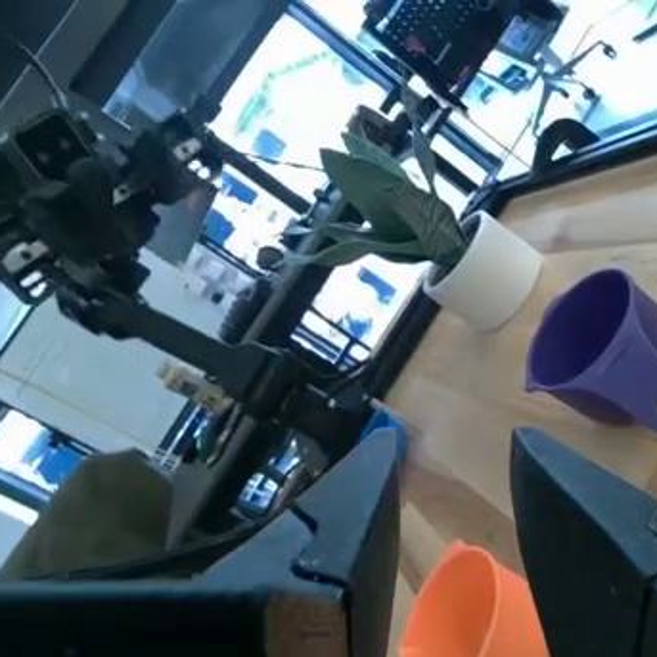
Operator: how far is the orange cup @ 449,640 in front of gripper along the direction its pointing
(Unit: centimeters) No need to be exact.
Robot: The gripper's remaining advance to be level with the orange cup @ 449,640 is 17 cm.
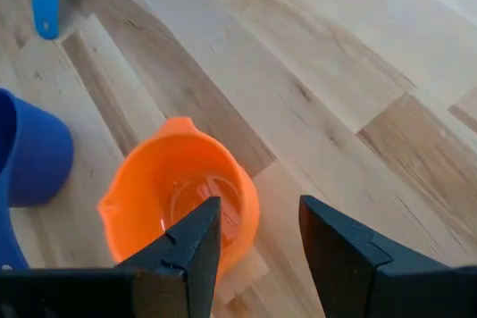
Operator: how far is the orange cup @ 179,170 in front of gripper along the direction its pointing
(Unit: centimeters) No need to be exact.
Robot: The gripper's remaining advance to be level with the orange cup @ 179,170 is 7 cm.
